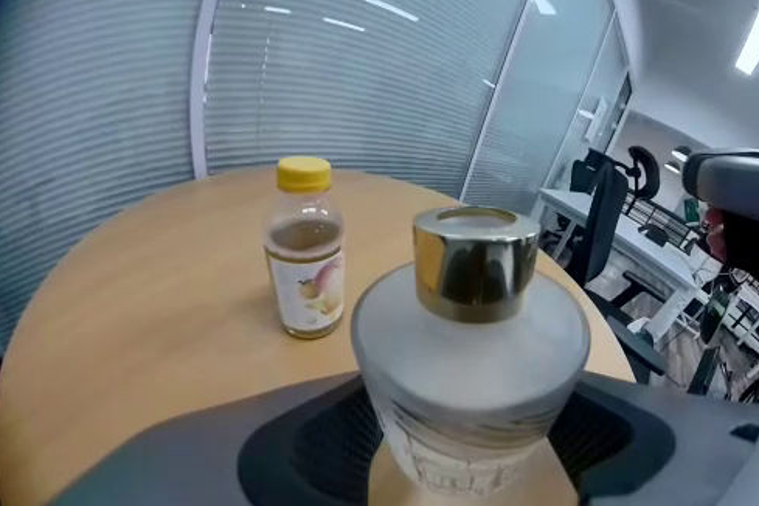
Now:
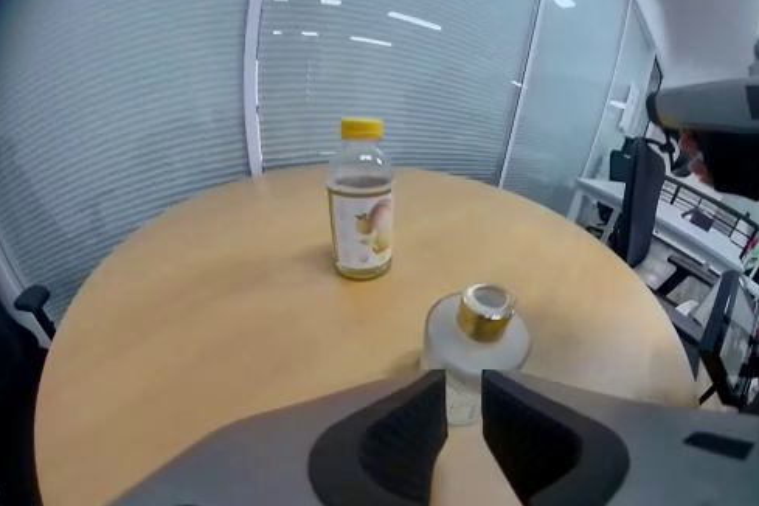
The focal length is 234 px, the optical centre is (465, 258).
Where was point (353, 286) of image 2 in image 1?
[299, 346]
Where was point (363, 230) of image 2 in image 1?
[309, 295]
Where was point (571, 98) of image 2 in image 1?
[544, 105]
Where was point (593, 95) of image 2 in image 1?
[564, 104]
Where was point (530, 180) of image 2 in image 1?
[493, 184]
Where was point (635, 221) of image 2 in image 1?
[596, 241]
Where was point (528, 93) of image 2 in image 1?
[501, 96]
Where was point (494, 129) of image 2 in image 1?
[462, 131]
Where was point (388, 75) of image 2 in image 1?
[354, 64]
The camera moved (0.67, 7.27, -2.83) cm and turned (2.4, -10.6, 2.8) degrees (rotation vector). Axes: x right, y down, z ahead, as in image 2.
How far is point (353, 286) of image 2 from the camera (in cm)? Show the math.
Same point in image 1: (299, 346)
Lens distortion: too large to triangulate
Depth ≈ 25.1 cm
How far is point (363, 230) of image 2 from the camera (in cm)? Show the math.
Same point in image 1: (309, 295)
Lens distortion: too large to triangulate
Depth ≈ 22.7 cm
